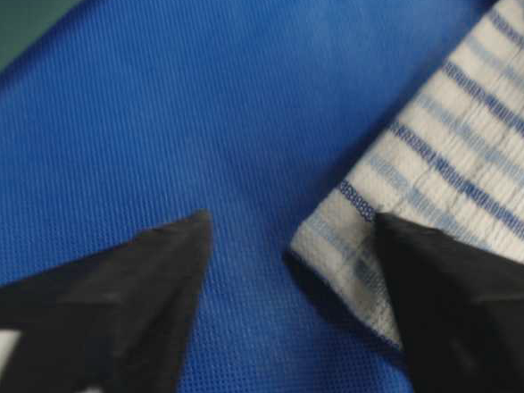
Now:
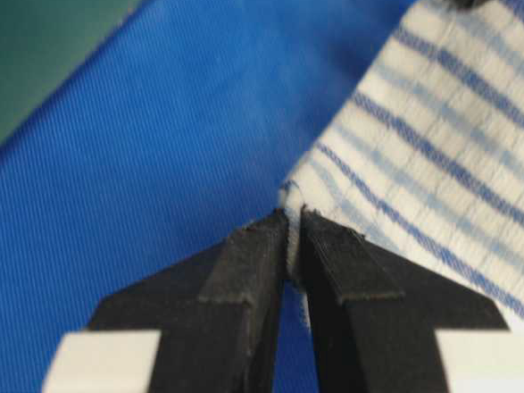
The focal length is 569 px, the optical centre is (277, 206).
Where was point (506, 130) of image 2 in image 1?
out of view
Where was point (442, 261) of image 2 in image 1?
out of view
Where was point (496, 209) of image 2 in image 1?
out of view
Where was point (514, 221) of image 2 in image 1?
out of view
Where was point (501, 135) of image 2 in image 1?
out of view
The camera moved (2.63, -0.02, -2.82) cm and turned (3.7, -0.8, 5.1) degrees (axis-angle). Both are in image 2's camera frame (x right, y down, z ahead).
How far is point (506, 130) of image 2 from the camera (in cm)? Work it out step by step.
Same point in image 1: out of view, so can't triangulate
Depth by eye ≈ 20.4 cm
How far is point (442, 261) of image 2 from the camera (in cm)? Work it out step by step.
Same point in image 1: out of view, so can't triangulate
Depth by eye ≈ 19.5 cm
